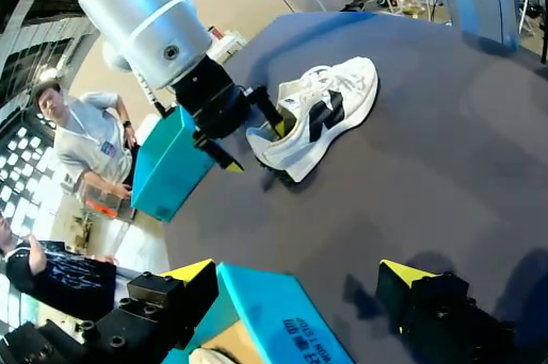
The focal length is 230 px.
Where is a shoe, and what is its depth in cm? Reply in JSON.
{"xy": [320, 104], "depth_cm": 35.3}
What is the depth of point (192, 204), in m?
0.587
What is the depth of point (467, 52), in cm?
31.5
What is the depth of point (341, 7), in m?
2.089
